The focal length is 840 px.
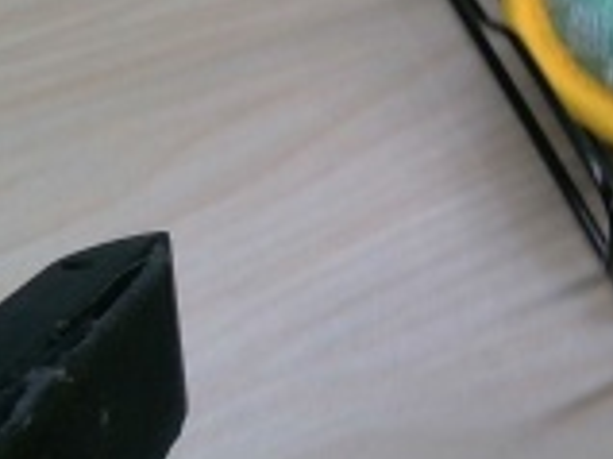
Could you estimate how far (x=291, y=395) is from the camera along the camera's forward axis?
0.220 meters

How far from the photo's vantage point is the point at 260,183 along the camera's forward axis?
0.830 ft

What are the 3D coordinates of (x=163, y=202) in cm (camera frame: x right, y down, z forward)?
(-3.9, -0.8, 25.3)

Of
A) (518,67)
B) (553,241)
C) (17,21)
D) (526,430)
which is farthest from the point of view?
(17,21)

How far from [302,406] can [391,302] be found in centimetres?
3.6

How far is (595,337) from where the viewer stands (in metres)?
0.215

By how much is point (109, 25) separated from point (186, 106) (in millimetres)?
44

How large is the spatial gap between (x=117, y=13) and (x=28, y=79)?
0.036 meters

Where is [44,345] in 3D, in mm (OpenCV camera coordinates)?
(-21, 10, 76)

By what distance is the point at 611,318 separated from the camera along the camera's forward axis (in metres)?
0.217

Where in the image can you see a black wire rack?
(587,175)

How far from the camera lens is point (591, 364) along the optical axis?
212mm

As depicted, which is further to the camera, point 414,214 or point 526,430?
point 414,214

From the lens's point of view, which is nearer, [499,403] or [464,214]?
[499,403]

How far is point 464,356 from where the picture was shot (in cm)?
21.8

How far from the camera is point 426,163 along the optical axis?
0.817 ft

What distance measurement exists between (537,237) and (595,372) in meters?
0.043

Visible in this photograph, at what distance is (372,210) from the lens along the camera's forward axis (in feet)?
0.799
